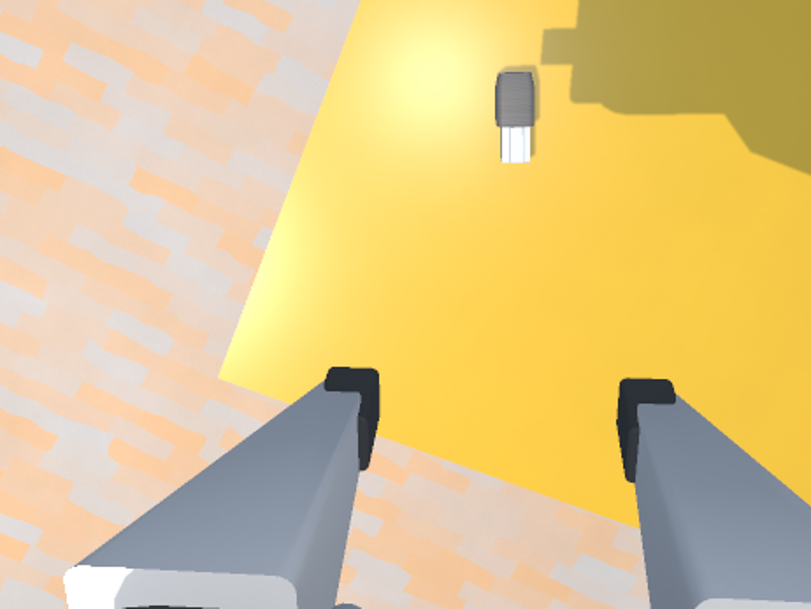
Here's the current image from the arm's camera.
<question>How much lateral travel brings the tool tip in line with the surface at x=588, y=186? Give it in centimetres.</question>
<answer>3.6 centimetres right</answer>
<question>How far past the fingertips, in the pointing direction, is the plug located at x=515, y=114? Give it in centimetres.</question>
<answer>23.2 centimetres</answer>
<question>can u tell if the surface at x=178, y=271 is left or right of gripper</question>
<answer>Left</answer>
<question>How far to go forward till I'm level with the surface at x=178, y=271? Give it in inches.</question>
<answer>8.3 inches</answer>
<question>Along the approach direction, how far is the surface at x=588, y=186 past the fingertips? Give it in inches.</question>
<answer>9.4 inches</answer>
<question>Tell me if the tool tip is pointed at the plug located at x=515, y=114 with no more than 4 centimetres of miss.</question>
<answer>Yes</answer>
